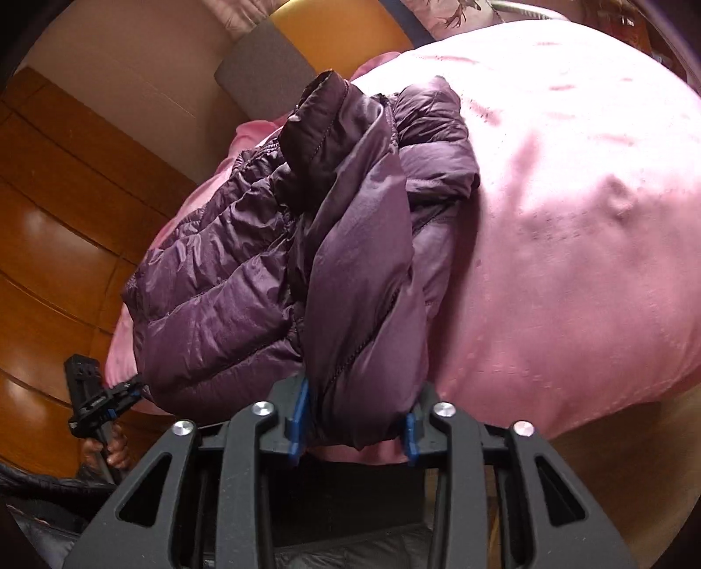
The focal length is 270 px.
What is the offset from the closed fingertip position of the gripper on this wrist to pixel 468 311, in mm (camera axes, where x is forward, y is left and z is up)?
(14, -66, 26)

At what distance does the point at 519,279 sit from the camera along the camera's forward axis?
13.2 centimetres

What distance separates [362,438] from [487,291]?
106 mm

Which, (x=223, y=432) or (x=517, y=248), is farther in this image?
(x=517, y=248)

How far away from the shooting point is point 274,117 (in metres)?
0.957

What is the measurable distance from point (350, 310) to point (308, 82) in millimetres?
1144

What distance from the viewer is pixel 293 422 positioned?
0.076 metres

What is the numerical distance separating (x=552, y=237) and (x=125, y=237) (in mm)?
1741

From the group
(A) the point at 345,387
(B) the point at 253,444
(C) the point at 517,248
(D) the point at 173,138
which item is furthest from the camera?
(D) the point at 173,138

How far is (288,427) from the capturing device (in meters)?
0.075

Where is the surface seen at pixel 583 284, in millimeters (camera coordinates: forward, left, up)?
(104, -124, 5)

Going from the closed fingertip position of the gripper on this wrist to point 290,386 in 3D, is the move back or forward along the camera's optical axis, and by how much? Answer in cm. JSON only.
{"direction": "back", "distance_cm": 3.4}

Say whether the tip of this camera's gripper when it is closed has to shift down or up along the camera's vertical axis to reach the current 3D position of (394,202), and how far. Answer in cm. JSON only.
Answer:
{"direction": "up", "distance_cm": 7.0}

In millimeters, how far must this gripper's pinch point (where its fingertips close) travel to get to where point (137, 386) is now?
341

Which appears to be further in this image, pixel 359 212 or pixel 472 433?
pixel 359 212

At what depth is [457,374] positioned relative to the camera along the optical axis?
14.0 cm

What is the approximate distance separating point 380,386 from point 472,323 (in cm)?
8.4

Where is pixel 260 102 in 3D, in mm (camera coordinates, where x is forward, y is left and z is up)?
(904, 391, 822)

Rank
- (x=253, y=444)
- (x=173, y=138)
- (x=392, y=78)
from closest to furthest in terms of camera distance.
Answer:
1. (x=253, y=444)
2. (x=392, y=78)
3. (x=173, y=138)

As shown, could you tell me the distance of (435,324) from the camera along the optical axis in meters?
0.152

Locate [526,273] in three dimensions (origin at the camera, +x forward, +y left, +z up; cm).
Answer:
(13.1, -10.0, 1.1)

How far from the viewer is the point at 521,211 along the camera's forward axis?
0.462 ft

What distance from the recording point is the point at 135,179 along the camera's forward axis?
1181 mm

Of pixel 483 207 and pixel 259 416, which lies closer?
pixel 259 416

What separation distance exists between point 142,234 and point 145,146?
68.3 centimetres

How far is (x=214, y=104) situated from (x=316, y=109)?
1.586 m

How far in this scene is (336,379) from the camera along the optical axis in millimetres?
89
